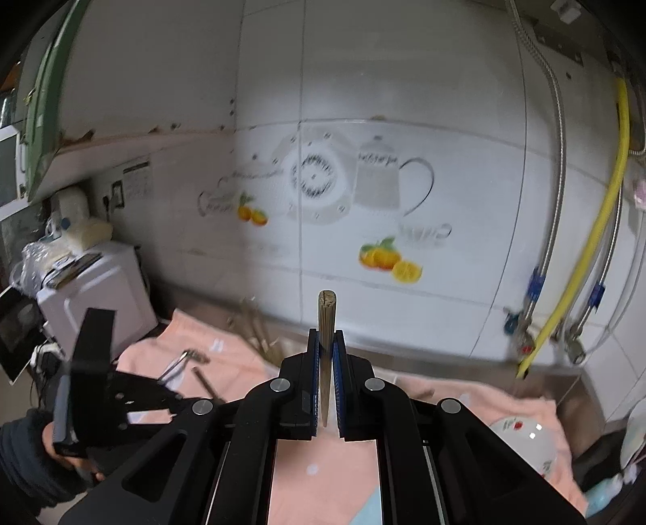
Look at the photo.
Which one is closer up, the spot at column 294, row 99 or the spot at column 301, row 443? the spot at column 294, row 99
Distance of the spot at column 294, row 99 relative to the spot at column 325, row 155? 0.105 m
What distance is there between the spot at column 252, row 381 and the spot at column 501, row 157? 0.586 m
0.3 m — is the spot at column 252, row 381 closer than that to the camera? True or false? false
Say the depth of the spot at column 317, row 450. 0.340 m
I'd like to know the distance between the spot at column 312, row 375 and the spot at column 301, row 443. 0.369 m
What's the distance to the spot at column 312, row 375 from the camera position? 0.084 m
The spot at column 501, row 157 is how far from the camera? 0.241 m
